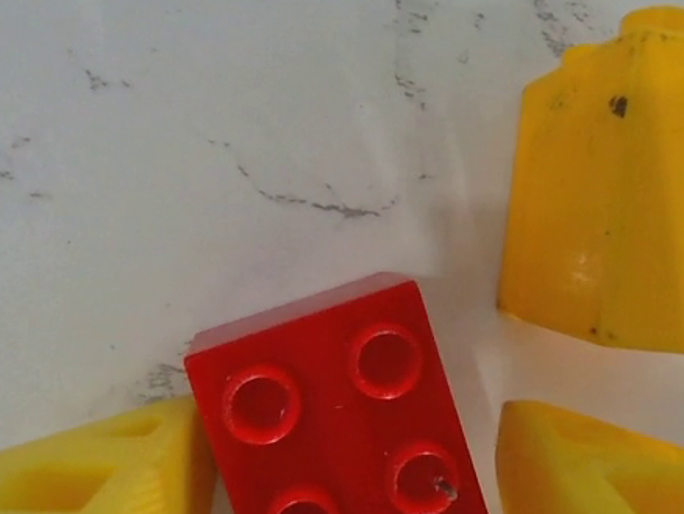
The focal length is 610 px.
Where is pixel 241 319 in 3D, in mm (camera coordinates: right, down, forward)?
(-16, 10, 96)

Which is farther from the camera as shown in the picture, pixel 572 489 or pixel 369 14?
pixel 369 14

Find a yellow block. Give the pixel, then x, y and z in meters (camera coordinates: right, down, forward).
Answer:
(681, 194), at (0.040, -0.007, 0.072)

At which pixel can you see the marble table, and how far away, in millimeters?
[88,100], 91 millimeters

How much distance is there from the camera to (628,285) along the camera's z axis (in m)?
0.071

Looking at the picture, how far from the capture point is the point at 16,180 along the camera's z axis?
9.0 cm

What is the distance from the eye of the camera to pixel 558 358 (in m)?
0.104

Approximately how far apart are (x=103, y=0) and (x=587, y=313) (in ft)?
0.268

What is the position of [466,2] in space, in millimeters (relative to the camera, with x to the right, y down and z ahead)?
(21, -42, 99)

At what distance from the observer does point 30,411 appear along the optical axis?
92 millimetres

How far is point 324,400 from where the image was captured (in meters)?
0.076

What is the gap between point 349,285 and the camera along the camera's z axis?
9.6 cm

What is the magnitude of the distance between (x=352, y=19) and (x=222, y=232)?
4.0cm

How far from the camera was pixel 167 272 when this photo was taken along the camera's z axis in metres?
0.094

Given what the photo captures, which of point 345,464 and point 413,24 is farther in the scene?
point 413,24

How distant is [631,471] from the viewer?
0.070 m

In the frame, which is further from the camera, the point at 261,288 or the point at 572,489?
the point at 261,288

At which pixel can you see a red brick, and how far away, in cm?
[353, 475], 7.7 cm

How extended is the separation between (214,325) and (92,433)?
24mm

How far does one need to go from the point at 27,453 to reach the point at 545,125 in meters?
0.083
